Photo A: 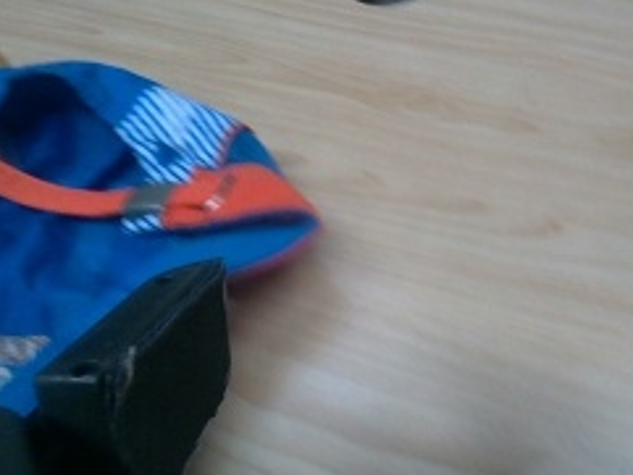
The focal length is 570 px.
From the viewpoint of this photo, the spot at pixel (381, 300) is 0.21 m away.
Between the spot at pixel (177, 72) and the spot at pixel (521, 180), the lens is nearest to the spot at pixel (521, 180).
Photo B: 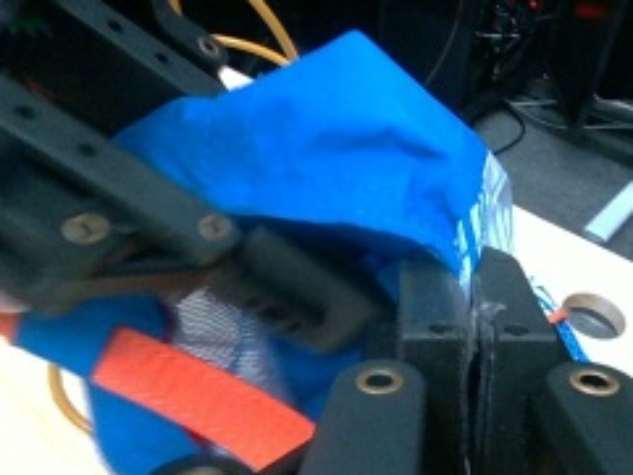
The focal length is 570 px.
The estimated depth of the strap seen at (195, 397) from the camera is 0.12 m.
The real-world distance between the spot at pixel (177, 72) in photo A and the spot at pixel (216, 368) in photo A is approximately 0.27 m.
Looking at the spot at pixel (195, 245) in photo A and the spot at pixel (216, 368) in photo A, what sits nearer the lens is the spot at pixel (216, 368) in photo A.
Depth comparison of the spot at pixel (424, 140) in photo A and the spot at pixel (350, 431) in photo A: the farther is the spot at pixel (424, 140) in photo A.
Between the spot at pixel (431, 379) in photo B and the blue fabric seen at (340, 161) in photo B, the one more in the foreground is the spot at pixel (431, 379) in photo B.
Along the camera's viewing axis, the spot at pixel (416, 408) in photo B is 0.06 m out.
